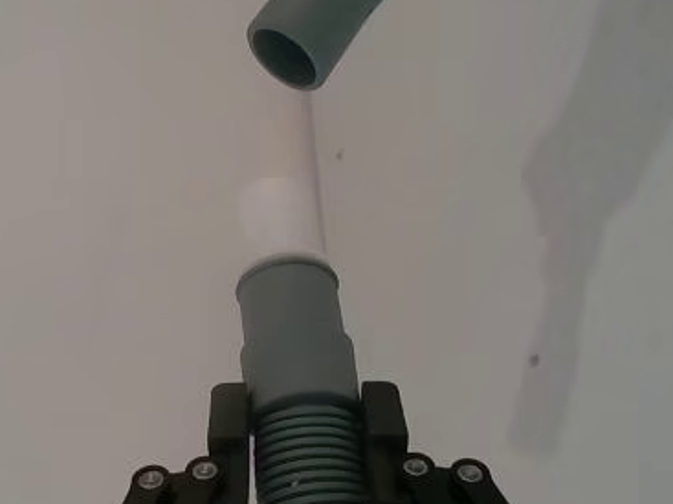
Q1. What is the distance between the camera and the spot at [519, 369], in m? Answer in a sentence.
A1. The z-distance from the camera to the spot at [519, 369] is 0.293 meters.

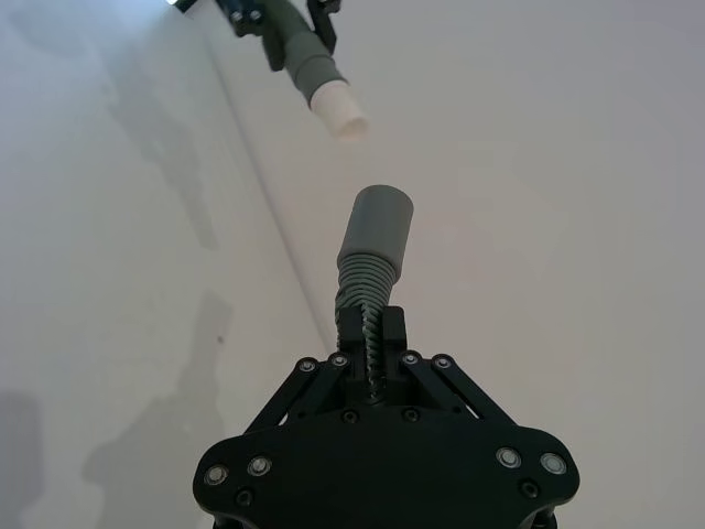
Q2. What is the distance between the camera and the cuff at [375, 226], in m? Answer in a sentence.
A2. The z-distance from the camera to the cuff at [375, 226] is 0.175 meters.

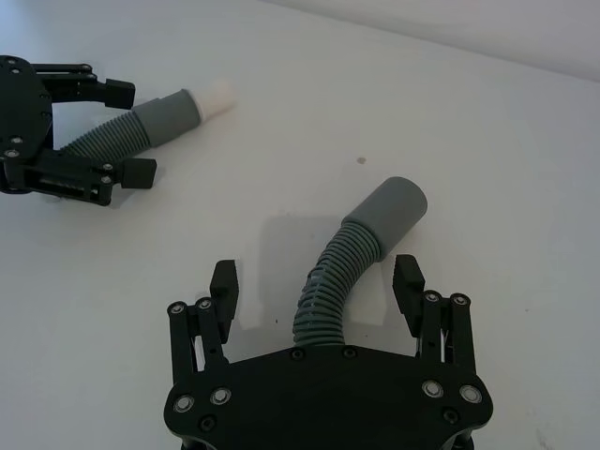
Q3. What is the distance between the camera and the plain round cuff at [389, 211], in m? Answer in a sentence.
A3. The z-distance from the camera to the plain round cuff at [389, 211] is 0.177 meters.

